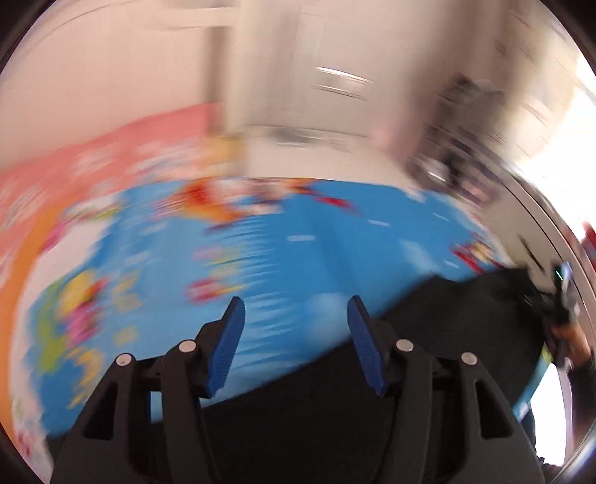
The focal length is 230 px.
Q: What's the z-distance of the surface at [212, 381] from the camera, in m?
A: around 0.064 metres
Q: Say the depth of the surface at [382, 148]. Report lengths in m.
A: around 0.789 metres
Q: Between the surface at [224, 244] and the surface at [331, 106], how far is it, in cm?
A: around 67.9 centimetres
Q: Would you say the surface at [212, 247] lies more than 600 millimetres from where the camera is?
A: no
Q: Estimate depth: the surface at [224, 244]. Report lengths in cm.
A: around 31.8 centimetres
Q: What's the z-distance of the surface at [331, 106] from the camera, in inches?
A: around 28.1 inches
